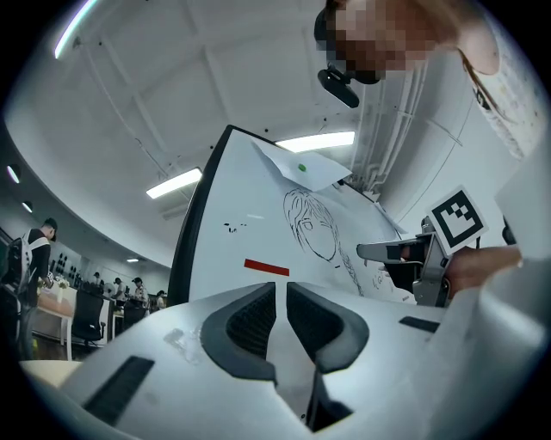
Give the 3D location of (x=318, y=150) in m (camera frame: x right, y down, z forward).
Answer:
(0.797, -1.350, 2.293)

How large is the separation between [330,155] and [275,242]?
2812 mm

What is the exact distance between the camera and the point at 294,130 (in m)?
2.058

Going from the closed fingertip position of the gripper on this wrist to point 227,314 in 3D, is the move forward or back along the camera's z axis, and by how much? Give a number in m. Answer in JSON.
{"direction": "back", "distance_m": 0.052}

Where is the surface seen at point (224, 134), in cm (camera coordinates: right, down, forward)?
(-14.5, -23.3, 30.1)

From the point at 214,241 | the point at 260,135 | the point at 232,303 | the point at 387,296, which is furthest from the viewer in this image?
the point at 260,135

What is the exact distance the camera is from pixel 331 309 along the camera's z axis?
0.204 ft

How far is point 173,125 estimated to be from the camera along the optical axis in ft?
5.201

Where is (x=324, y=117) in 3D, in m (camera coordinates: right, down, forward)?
(0.806, -1.802, 1.855)

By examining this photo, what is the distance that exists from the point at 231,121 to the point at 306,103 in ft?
4.138

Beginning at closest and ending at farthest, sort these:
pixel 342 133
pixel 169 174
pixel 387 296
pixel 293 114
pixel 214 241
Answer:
1. pixel 214 241
2. pixel 387 296
3. pixel 342 133
4. pixel 293 114
5. pixel 169 174

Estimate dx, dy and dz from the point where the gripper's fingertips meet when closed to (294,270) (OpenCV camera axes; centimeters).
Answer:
(1.6, 1.9, 6.9)

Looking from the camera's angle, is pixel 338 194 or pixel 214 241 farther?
pixel 338 194

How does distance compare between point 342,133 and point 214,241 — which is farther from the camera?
point 342,133

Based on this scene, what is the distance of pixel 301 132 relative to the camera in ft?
6.919

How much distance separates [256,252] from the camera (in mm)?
166

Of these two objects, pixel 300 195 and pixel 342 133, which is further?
pixel 342 133

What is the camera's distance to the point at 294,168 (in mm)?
378

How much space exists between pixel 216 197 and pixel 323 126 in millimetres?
2640

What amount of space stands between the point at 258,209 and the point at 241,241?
67mm

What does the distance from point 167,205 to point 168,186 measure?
172.7 centimetres

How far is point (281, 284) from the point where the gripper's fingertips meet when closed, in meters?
0.055

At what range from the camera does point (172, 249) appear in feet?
10.104

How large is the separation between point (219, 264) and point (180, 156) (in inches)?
118.14

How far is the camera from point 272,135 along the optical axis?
211.3cm

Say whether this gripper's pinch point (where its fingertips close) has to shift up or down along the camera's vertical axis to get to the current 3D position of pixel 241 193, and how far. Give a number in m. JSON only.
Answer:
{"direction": "up", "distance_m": 0.098}

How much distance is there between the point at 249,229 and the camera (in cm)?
18.0
